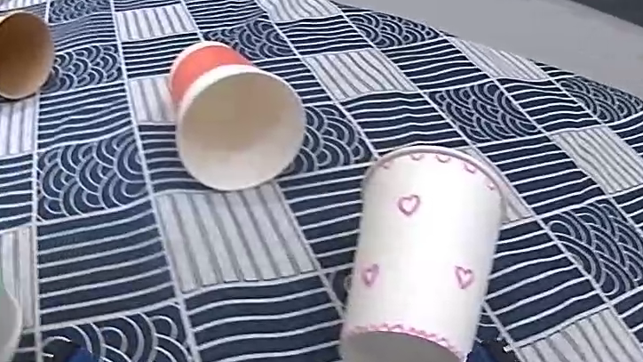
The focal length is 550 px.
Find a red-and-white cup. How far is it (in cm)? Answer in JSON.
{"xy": [237, 116], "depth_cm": 30.4}
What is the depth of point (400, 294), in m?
0.20
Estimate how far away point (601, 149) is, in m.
0.37
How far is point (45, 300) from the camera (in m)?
0.26
